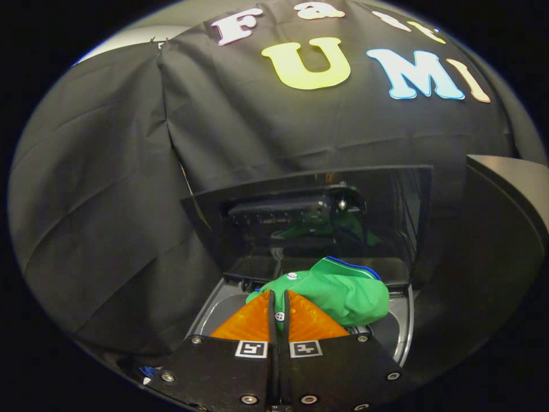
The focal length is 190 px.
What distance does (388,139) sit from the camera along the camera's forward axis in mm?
546

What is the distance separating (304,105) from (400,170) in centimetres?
56.5

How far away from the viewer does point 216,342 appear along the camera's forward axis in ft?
0.20

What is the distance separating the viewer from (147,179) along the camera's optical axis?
0.56 metres

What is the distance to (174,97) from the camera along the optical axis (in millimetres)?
576

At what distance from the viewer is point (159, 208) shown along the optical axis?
0.60 meters

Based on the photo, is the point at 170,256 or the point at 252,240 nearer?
the point at 252,240

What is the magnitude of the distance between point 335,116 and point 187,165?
0.59m

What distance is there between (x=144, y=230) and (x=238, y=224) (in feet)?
1.64

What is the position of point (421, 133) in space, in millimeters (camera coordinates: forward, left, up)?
(482, -536, 321)

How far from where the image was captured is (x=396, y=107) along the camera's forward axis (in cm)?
48.1

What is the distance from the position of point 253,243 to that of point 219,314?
0.562ft

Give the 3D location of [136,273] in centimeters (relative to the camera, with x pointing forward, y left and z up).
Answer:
(50.1, 50.5, -27.2)

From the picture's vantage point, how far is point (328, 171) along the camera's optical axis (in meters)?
0.18

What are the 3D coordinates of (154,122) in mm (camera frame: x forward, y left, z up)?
(563, 481, 385)

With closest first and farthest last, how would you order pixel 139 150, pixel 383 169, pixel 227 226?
pixel 383 169
pixel 227 226
pixel 139 150

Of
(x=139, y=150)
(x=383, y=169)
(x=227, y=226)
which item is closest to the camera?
(x=383, y=169)

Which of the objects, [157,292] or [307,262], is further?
[157,292]

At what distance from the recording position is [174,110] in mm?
593

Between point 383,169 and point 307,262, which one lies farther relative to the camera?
point 307,262

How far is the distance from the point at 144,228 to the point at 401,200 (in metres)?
0.72

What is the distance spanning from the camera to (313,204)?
19.8 cm

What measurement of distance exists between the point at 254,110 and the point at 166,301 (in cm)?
91.0
